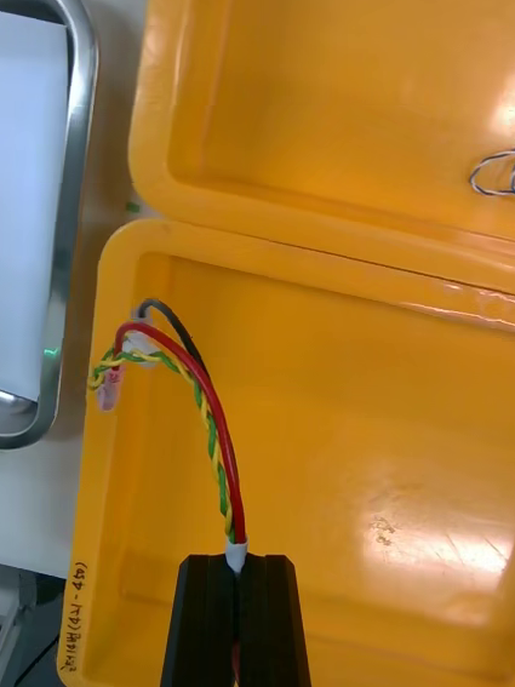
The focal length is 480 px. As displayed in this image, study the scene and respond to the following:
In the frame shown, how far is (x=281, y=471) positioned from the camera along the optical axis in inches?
12.43

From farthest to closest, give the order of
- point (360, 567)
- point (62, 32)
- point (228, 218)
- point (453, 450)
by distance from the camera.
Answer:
point (360, 567) > point (453, 450) > point (62, 32) > point (228, 218)

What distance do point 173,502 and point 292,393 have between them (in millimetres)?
116

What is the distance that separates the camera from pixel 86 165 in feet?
0.763

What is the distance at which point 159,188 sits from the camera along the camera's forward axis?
7.76 inches

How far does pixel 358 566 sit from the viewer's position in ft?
1.113

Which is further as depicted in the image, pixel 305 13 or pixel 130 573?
pixel 130 573

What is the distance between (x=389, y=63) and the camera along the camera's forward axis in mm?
236

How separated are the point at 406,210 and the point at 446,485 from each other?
0.584ft

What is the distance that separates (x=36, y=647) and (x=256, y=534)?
62.1 centimetres

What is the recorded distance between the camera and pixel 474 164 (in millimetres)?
249

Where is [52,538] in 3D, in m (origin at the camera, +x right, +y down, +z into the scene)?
(-0.152, 0.145, 0.348)

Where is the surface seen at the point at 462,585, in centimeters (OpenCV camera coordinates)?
(14.4, 17.1, 34.2)

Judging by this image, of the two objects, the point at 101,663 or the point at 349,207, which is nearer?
the point at 349,207

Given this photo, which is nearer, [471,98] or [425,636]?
[471,98]

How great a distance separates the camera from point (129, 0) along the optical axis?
23.3 centimetres

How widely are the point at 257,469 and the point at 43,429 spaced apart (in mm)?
136

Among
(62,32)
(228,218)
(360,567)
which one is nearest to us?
(228,218)

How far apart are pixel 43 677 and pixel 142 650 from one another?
1.793 feet

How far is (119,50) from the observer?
241mm

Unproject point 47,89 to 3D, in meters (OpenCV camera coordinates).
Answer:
(-0.109, -0.132, 0.241)

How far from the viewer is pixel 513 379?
28.9cm

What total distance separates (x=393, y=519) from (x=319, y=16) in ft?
0.982
